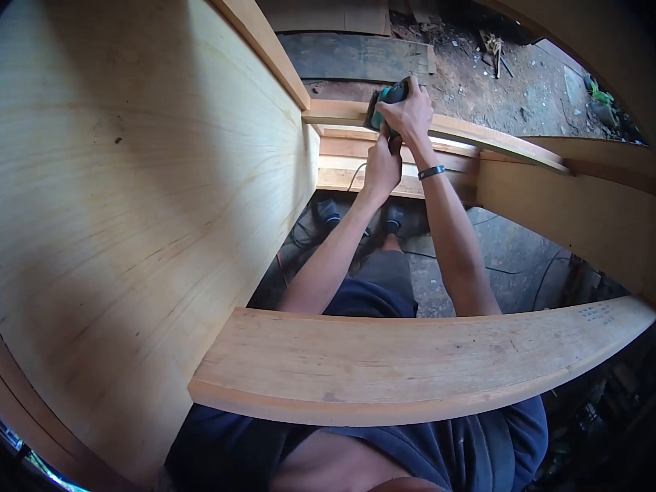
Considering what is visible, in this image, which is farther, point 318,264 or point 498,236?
point 498,236

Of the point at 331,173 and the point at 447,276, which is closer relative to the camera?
the point at 447,276

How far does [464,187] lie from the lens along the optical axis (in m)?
1.268

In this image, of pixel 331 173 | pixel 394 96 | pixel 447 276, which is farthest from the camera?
pixel 331 173

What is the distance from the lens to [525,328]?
0.640ft

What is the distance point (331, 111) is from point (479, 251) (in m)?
0.441

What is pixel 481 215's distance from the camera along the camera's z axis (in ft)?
4.338

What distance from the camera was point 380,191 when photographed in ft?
1.359

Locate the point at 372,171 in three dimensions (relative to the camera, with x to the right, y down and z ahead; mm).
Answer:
(79, -130, 425)

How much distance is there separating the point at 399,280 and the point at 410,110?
0.495 meters

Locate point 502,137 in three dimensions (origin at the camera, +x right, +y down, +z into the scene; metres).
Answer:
(0.514, -0.310, 0.551)

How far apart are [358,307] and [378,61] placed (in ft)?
4.330

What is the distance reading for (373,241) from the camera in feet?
4.473

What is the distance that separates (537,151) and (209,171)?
0.844 metres

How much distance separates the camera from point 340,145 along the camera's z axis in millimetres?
1221

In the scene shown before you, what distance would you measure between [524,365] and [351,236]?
0.311 meters

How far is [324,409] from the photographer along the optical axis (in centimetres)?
13.3

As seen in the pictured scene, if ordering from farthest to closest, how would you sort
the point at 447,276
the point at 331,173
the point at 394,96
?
1. the point at 331,173
2. the point at 394,96
3. the point at 447,276

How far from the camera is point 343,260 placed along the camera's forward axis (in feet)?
1.318

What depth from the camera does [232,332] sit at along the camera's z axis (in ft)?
0.621

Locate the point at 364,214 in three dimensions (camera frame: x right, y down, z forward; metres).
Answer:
(0.060, -0.052, 0.409)

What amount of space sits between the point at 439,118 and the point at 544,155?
0.389 metres
